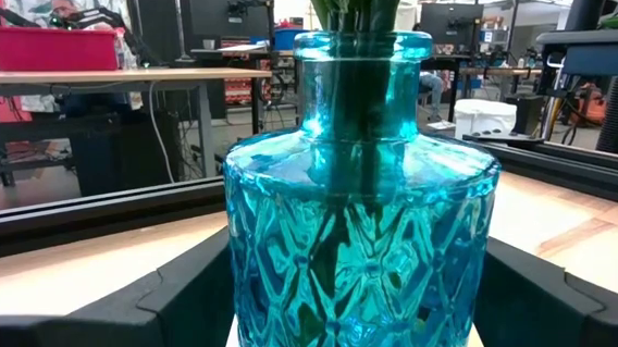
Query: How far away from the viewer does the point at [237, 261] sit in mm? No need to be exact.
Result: 84 mm
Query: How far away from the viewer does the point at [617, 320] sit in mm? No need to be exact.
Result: 54 mm
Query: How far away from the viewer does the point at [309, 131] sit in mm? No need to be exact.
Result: 84 mm
